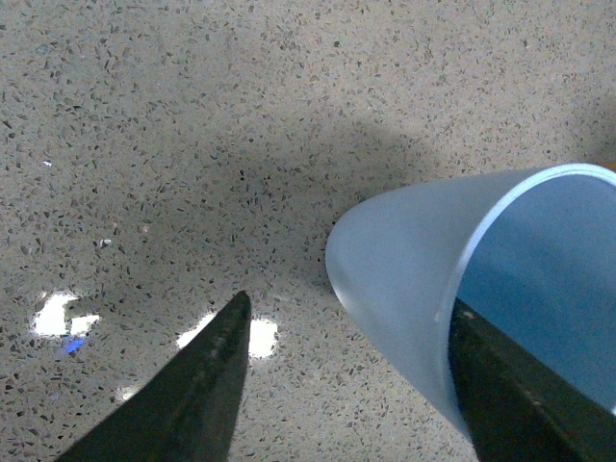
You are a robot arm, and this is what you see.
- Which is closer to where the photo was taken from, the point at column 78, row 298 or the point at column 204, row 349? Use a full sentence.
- Between the point at column 78, row 298 and the point at column 204, row 349, the one more in the foreground is the point at column 204, row 349.
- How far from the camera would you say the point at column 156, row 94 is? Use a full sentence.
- The depth of the point at column 156, row 94 is 6.2 inches.
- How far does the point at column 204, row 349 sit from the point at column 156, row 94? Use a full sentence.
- distance from the point at column 156, row 94 to the point at column 204, row 349 is roughly 4.8 inches
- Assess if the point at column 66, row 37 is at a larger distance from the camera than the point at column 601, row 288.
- yes
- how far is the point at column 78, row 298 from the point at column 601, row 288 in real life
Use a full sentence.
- As the crow flies, the point at column 601, row 288 to the point at column 78, row 298 is 7.1 inches.
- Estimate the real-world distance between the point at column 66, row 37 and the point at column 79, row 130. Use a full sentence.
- Going straight from the point at column 66, row 37 to the point at column 79, row 130 covers 1.4 inches.
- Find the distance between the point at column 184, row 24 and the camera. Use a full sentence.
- The estimated depth of the point at column 184, row 24 from the camera is 6.3 inches.
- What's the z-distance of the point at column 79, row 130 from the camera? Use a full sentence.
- The point at column 79, row 130 appears at a camera distance of 5.8 inches.
